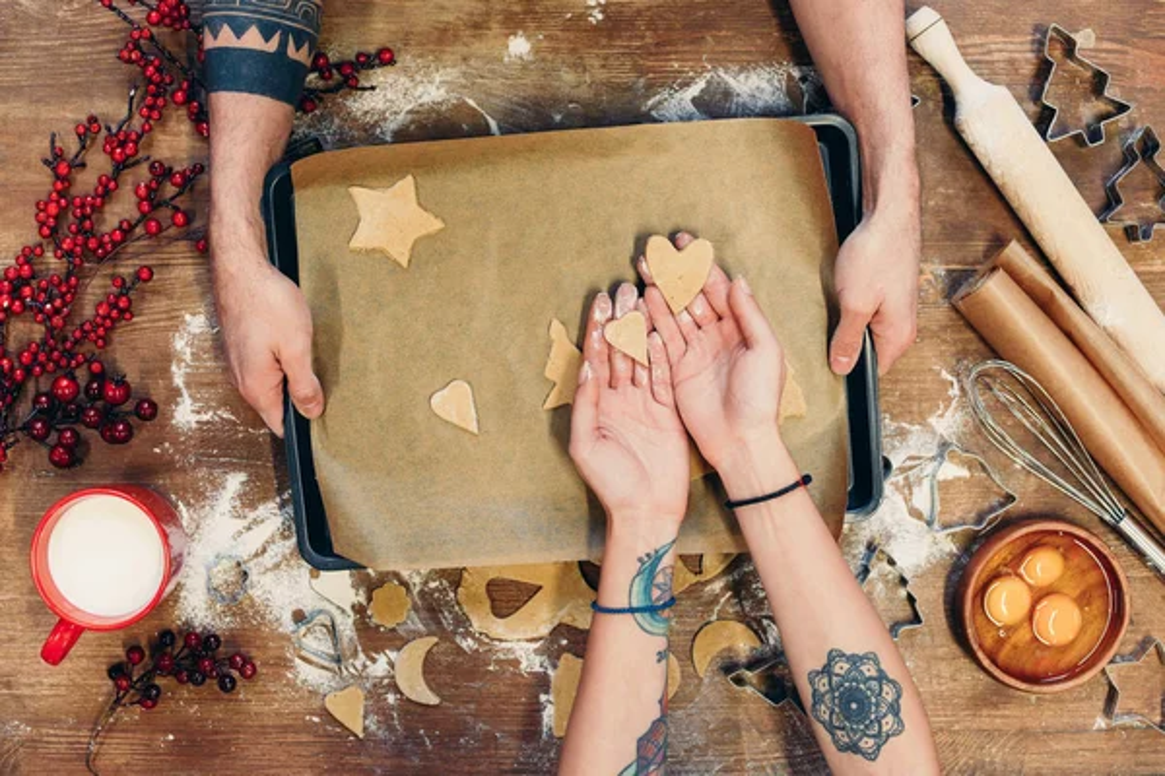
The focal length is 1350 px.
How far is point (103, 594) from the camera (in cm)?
96.6
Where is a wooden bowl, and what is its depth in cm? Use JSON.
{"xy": [1074, 582], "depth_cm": 97.9}
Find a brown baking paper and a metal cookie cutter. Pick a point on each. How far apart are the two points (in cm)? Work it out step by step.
Brown baking paper: at (511, 307), depth ≈ 93.5 cm
Metal cookie cutter: at (1098, 90), depth ≈ 101.9 cm
Difference across the image ≈ 47.0 cm
Depth difference = 101.9 − 93.5 = 8.4 cm
Distance = √(difference across the image² + depth difference²) = √(47.0² + 8.4²) = 47.7 cm
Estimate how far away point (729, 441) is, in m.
0.922
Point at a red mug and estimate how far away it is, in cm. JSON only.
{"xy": [107, 567], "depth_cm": 96.8}
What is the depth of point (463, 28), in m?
1.024
